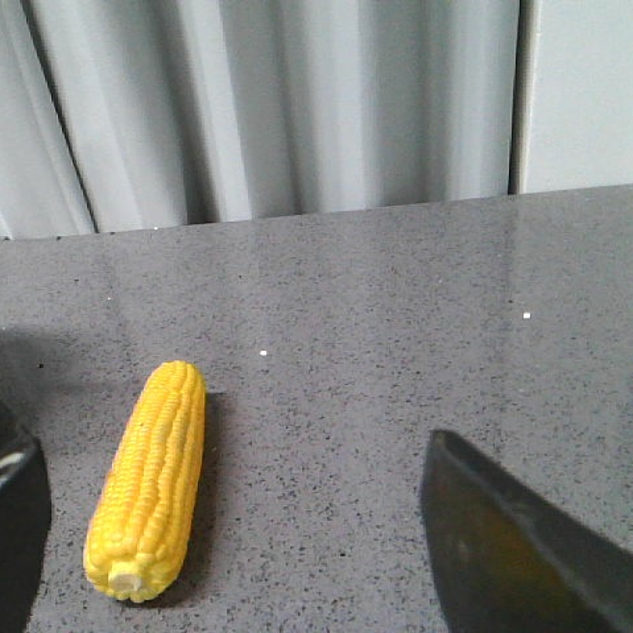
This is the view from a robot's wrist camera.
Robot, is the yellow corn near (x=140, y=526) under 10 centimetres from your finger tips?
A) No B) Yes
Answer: A
